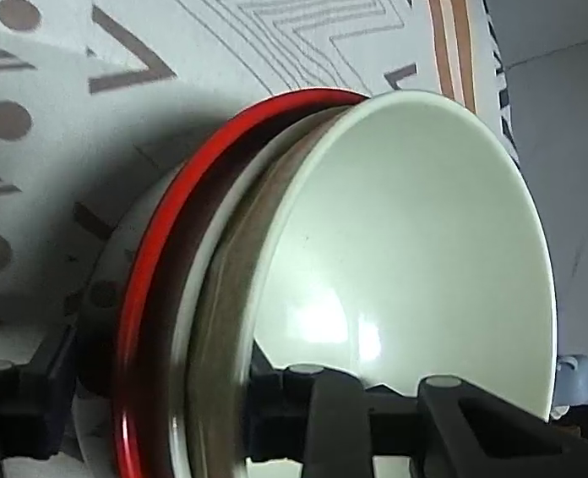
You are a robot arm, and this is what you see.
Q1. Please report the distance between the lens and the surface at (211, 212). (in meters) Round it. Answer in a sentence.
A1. Along the camera's viewing axis, the surface at (211, 212) is 0.14 meters out.

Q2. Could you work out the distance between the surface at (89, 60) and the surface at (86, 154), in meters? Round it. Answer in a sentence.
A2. distance from the surface at (89, 60) to the surface at (86, 154) is roughly 0.04 meters

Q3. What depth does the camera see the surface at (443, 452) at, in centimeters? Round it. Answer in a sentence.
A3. The surface at (443, 452) lies at roughly 8 centimeters from the camera.

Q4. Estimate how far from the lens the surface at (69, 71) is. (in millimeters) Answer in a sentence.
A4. From the lens, the surface at (69, 71) is about 216 millimeters away.

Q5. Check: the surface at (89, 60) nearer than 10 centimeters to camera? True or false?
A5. False

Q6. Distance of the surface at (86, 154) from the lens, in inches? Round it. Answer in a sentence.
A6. The surface at (86, 154) has a depth from the camera of 9 inches.

